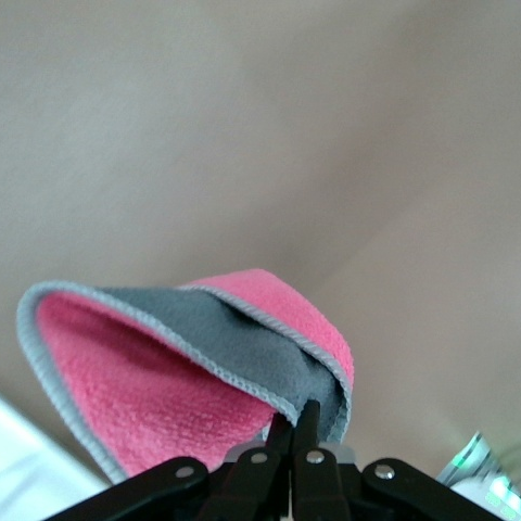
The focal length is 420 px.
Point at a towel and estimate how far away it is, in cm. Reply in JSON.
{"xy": [157, 375], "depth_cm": 17.0}
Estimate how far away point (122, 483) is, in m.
0.105
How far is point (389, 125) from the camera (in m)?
0.482
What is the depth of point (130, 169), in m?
0.368
